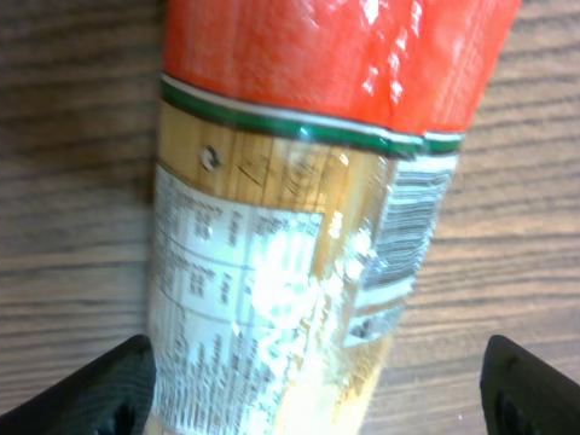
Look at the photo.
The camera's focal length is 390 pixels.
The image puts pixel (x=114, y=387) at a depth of 76 mm.
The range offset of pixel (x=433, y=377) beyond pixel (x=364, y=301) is 75 mm.
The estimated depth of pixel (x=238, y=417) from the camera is 111 mm.
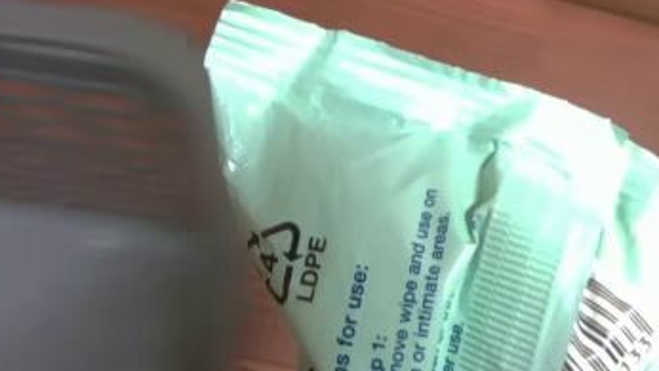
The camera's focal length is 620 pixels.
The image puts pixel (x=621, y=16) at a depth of 556 mm.
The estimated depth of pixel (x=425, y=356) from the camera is 66 mm.
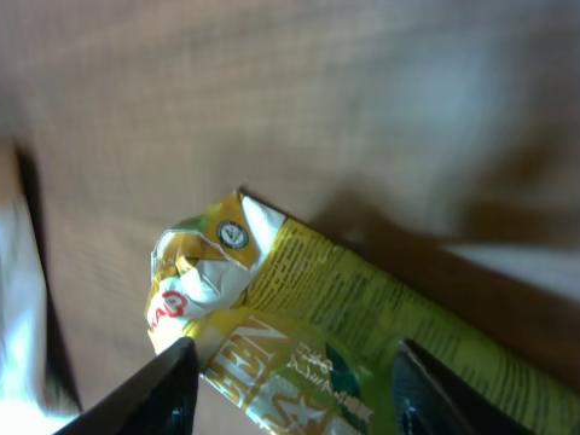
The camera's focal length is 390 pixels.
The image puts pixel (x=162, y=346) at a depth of 110 mm.
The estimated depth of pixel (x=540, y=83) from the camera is 88 mm.
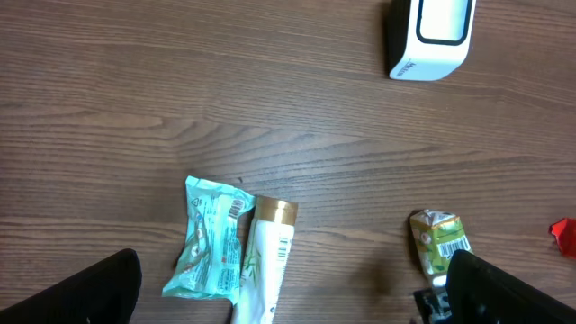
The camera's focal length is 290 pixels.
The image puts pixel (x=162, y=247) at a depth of 329 mm.
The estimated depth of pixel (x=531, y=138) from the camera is 448 mm.
